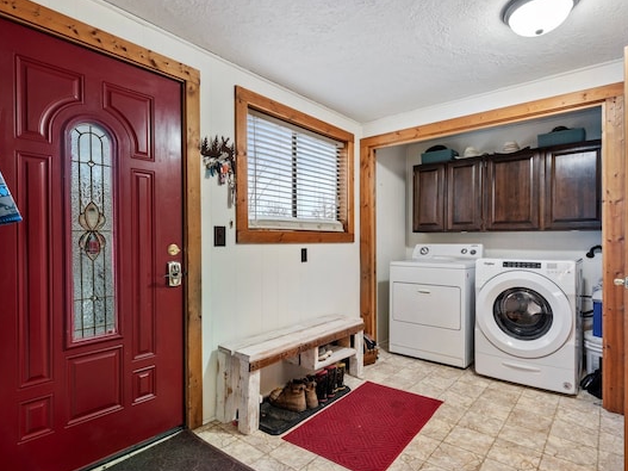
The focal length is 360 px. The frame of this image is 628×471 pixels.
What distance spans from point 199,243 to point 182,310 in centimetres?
40

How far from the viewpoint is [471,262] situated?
323 centimetres

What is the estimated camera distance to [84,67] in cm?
178

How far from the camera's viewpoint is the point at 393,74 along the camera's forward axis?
255 centimetres

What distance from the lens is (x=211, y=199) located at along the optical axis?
2.28 metres

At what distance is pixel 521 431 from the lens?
2.08 meters

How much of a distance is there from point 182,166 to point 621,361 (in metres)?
3.03

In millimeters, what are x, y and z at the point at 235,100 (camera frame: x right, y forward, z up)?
(-519, 2434, 892)

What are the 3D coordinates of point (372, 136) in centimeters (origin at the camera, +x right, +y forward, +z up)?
(58, 355, 97)

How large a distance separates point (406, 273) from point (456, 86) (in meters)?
1.63

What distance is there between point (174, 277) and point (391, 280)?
6.81ft

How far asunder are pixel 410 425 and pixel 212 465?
3.79ft

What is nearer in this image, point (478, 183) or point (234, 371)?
point (234, 371)

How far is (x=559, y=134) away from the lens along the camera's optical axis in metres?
2.94

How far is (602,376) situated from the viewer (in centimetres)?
240

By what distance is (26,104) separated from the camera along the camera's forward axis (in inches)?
63.6

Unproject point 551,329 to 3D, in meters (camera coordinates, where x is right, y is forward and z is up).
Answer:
(1.75, 2.60, -0.70)

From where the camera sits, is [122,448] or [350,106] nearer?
[122,448]

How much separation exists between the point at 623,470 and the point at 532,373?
1.00 meters

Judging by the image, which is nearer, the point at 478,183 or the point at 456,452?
the point at 456,452

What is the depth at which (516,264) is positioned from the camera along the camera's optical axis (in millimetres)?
2764

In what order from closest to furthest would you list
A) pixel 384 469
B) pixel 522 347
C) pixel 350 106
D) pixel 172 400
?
pixel 384 469, pixel 172 400, pixel 522 347, pixel 350 106

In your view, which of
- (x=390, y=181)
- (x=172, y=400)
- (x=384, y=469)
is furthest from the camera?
(x=390, y=181)
